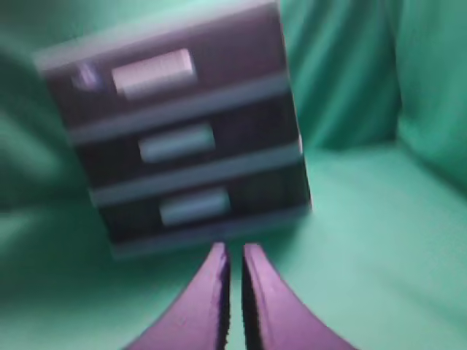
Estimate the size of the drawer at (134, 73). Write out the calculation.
Actual size ≈ 31.8 cm
Endpoints: (49, 90), (282, 44)
Size in the image = √((282 - 49)² + (90 - 44)²) = 237 px
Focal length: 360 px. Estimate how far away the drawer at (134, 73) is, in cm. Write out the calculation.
Depth = focal length × actual size / size in the image = 360 × 31.8 / 237 = 48.3 cm
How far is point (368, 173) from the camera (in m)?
0.591
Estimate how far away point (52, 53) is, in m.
0.471
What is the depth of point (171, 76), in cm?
46.8
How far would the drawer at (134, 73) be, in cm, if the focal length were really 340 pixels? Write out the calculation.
Depth = focal length × actual size / size in the image = 340 × 31.8 / 237 = 45.6 cm
